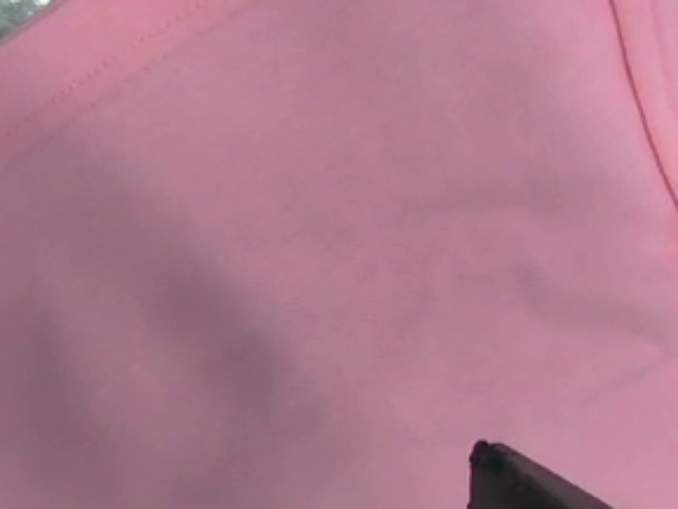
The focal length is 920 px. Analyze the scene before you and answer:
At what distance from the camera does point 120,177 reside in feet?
0.718

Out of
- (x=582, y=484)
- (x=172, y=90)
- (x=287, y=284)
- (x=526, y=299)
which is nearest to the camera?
(x=172, y=90)

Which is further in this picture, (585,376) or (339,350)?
(585,376)

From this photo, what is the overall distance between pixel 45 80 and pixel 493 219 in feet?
0.408

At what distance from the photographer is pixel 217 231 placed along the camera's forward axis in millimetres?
231

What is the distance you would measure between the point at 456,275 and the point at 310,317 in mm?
43

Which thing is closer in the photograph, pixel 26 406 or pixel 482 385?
pixel 26 406

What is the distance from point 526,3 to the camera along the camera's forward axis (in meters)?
0.250

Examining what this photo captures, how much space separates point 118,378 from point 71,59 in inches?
3.09

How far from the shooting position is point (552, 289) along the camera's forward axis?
0.273 m

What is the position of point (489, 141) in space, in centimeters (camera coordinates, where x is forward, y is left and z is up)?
(25.4, -3.9, 2.9)

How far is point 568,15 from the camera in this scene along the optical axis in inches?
10.07

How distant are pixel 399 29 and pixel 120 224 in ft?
0.278

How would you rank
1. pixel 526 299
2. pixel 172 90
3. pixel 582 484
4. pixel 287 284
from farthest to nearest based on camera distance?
1. pixel 582 484
2. pixel 526 299
3. pixel 287 284
4. pixel 172 90

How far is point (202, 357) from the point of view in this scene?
23.6cm

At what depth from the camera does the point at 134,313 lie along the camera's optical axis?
8.94 inches

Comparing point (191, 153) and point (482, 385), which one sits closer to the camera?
point (191, 153)

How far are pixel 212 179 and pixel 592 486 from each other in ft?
0.523

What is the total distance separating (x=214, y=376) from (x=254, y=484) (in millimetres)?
35

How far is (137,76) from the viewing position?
21.6cm

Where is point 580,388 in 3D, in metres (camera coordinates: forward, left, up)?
(0.284, -0.073, -0.041)

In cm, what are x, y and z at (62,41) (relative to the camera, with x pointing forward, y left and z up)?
(20.8, 6.3, 4.8)

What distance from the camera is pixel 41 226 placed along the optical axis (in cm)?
21.4
